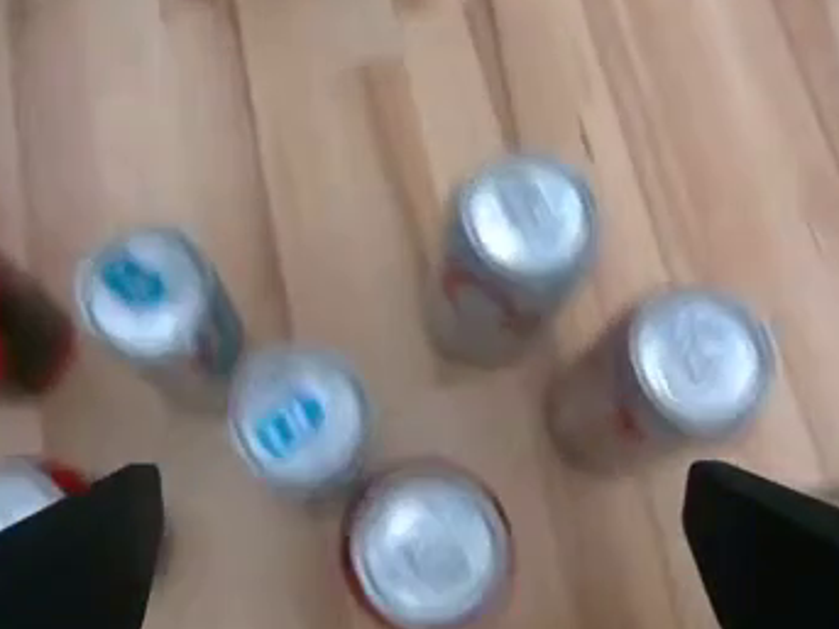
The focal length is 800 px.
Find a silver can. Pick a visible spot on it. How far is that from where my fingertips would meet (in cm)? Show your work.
Where the fingertips would meet: at (434, 489), depth ≈ 10.9 cm
Silver can: at (524, 211), depth ≈ 31.3 cm
Ahead = object depth - fingertip depth = 31.3 - 10.9 = 20.4 cm
Right of the fingertips ≈ 5.5 cm
Down from the fingertips ≈ -7.5 cm
Straight-line distance = √(ahead² + right² + down²) = √(20.4² + 5.5² + (-7.5)²) = 22.4 cm
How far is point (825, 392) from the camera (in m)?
0.42
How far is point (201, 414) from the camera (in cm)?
41.7
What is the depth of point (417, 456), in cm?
41.0
